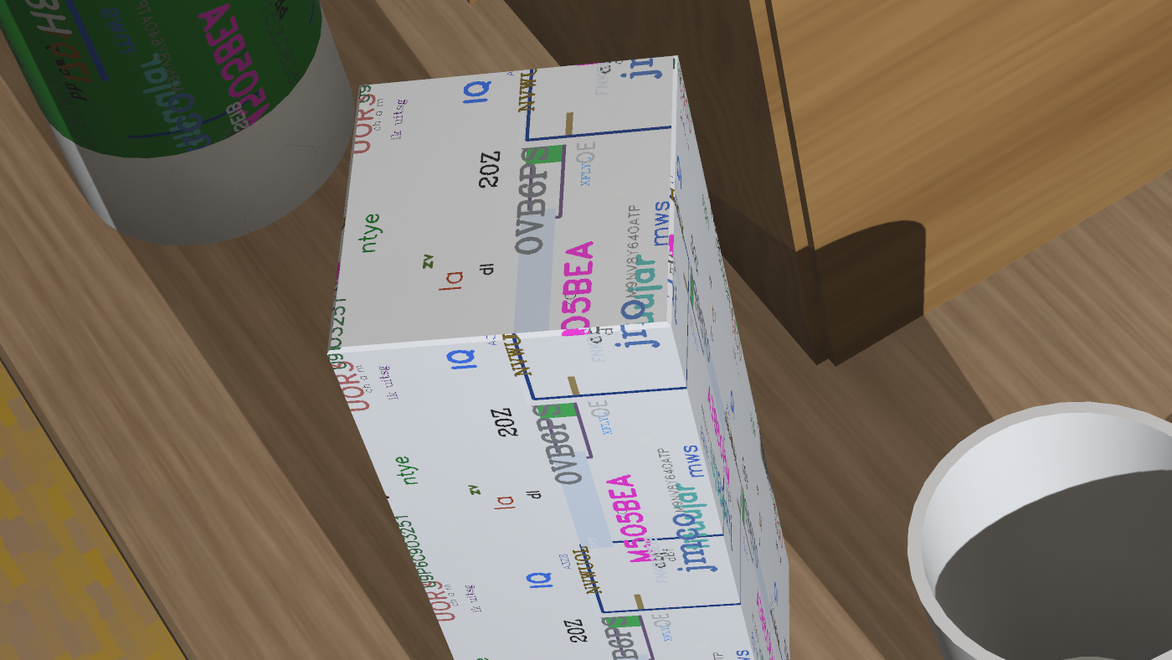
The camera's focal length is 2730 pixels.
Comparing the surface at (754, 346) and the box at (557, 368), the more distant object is the surface at (754, 346).
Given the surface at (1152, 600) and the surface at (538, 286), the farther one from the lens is the surface at (1152, 600).
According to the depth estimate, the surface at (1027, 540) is 63.7 centimeters from the camera.
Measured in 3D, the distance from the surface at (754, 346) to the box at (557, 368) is 23.2 centimeters.
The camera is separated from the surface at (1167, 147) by 75.5 centimeters.
